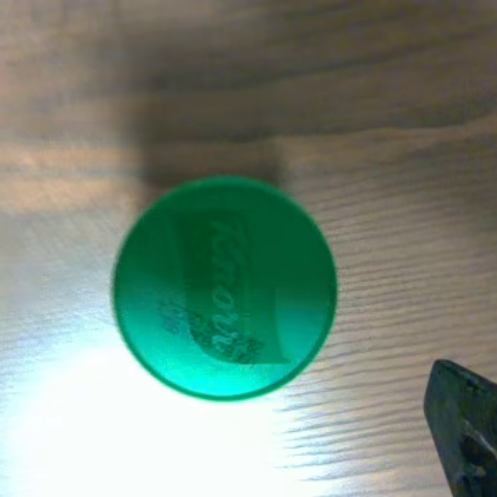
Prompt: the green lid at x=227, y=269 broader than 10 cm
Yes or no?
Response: No

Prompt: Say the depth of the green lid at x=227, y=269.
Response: 4.9 in

